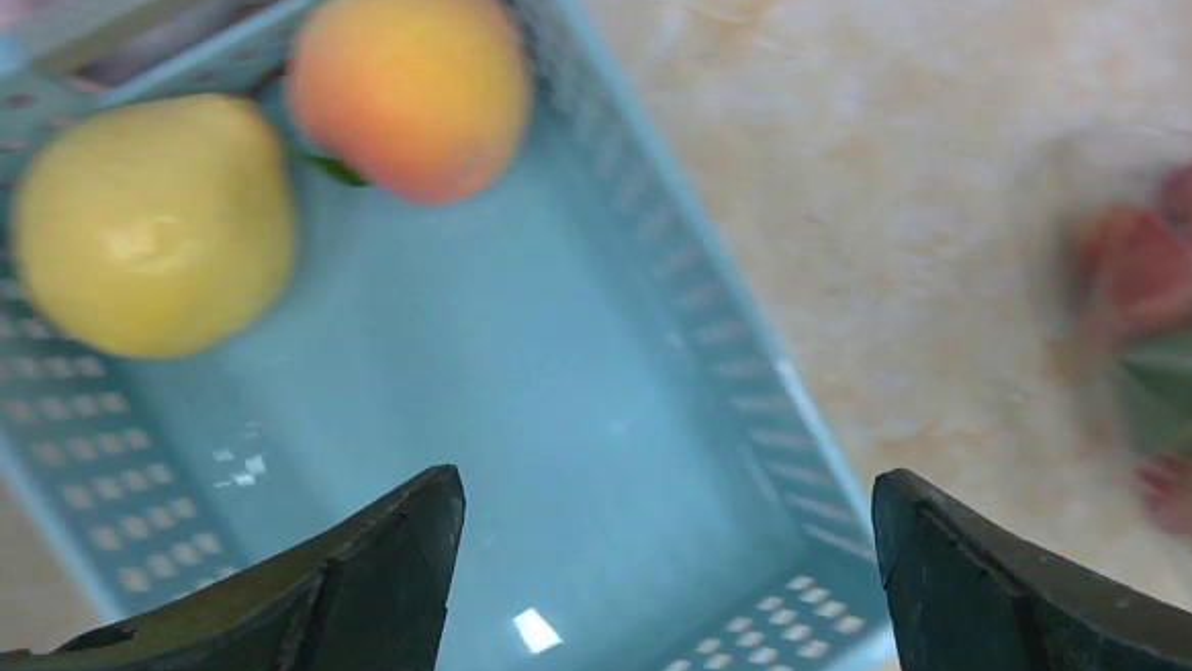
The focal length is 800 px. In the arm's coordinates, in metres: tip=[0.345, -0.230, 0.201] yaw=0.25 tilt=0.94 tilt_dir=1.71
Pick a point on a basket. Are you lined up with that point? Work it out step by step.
Basket: pixel (665, 596)
Where the gripper would land if lowered straight down: (612, 459)
Gap right in the picture ≈ 0.022 m
Gap up in the picture ≈ -0.057 m
Picture right, in the arm's axes = (cos(yaw), sin(yaw)) = (cos(0.25), sin(0.25)) = (0.969, 0.247)
Picture up, in the arm's axes = (-sin(yaw), cos(yaw)) = (-0.247, 0.969)
Move = gap right × picture right + gap up × picture up = 0.022 × (0.969, 0.247) + (-0.057) × (-0.247, 0.969) = (0.035, -0.050) m
Target = tip + move = (0.345, -0.230) + (0.035, -0.050) = (0.380, -0.280) m
Length of the move = √(0.035² + (-0.050)²) = 0.061 m
Lined up (within 0.02 m)? 0.061 ≥ 0.02, so no
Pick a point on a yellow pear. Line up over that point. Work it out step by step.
Yellow pear: pixel (152, 217)
Where the gripper would land if lowered straight down: (612, 459)
Gap right in the picture ≈ -0.144 m
Gap up in the picture ≈ 0.076 m
Picture right, in the arm's axes = (cos(yaw), sin(yaw)) = (cos(0.25), sin(0.25)) = (0.969, 0.247)
Picture up, in the arm's axes = (-sin(yaw), cos(yaw)) = (-0.247, 0.969)
Move = gap right × picture right + gap up × picture up = -0.144 × (0.969, 0.247) + 0.076 × (-0.247, 0.969) = (-0.158, 0.038) m
Target = tip + move = (0.345, -0.230) + (-0.158, 0.038) = (0.187, -0.192) m
Length of the move = √((-0.158)² + 0.038²) = 0.163 m
Already lined up (within 0.02 m)? 0.163 ≥ 0.02, so no
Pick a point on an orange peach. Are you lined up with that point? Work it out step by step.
Orange peach: pixel (411, 74)
Where the gripper would land if lowered straight down: (612, 459)
Gap right in the picture ≈ -0.067 m
Gap up in the picture ≈ 0.120 m
Picture right, in the arm's axes = (cos(yaw), sin(yaw)) = (cos(0.25), sin(0.25)) = (0.969, 0.247)
Picture up, in the arm's axes = (-sin(yaw), cos(yaw)) = (-0.247, 0.969)
Move = gap right × picture right + gap up × picture up = -0.067 × (0.969, 0.247) + 0.120 × (-0.247, 0.969) = (-0.095, 0.100) m
Target = tip + move = (0.345, -0.230) + (-0.095, 0.100) = (0.250, -0.130) m
Length of the move = √((-0.095)² + 0.100²) = 0.138 m
Lined up (within 0.02 m)? 0.138 ≥ 0.02, so no
